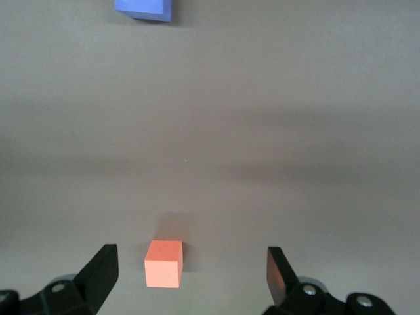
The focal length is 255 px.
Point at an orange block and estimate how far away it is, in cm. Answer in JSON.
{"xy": [163, 264], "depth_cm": 45.7}
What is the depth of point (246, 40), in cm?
37.8
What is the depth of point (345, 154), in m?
0.439
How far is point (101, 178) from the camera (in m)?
0.460
